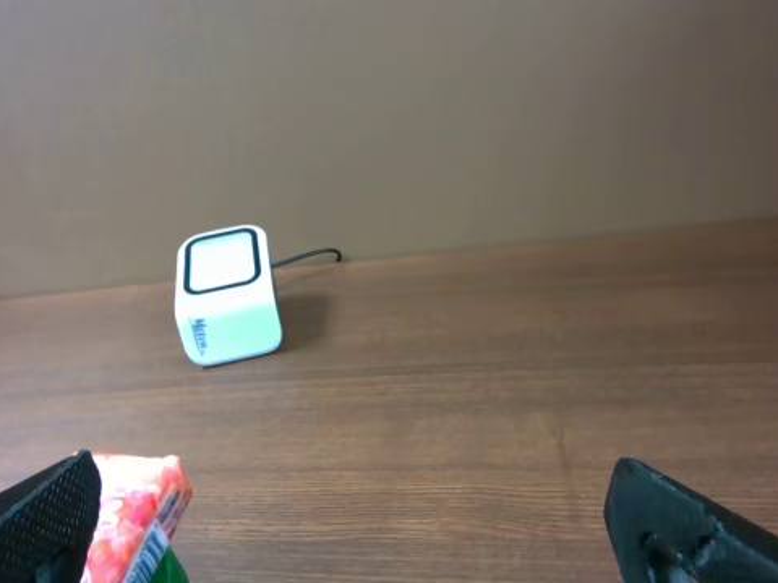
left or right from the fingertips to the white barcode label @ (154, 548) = left
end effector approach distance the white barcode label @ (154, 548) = 6.3 centimeters
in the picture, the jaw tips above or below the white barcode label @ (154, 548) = above
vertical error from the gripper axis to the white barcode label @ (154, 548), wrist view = 9.5 centimeters down
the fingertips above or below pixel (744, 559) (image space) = above
